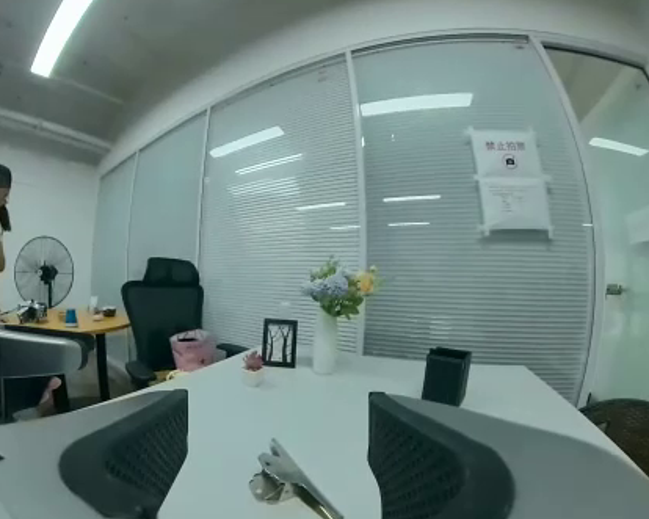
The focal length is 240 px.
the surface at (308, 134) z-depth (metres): 1.26
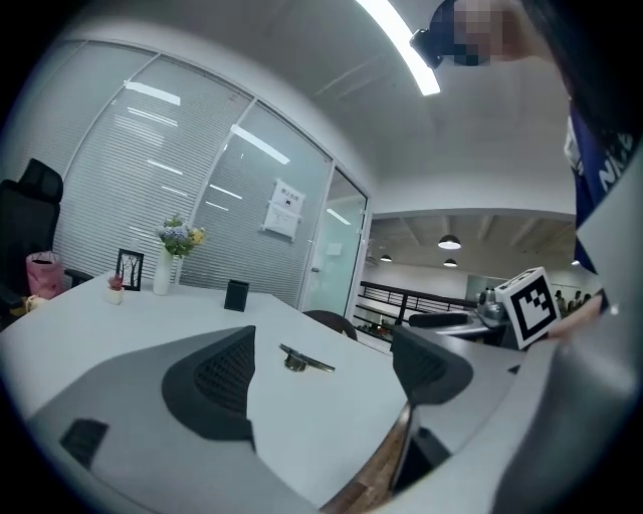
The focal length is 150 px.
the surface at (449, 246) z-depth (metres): 2.93
